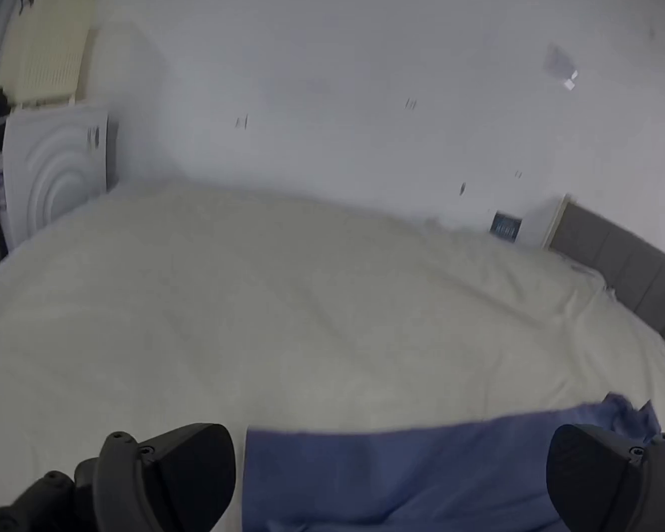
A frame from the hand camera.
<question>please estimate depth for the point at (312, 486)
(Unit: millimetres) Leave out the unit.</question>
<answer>219</answer>
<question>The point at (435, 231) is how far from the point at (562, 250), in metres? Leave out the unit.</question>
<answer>0.739</answer>
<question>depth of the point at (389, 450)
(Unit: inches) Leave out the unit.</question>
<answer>10.4</answer>
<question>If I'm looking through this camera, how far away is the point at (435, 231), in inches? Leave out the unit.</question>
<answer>40.0</answer>
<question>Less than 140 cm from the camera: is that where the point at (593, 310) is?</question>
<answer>yes</answer>
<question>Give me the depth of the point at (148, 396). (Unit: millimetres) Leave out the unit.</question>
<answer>270</answer>
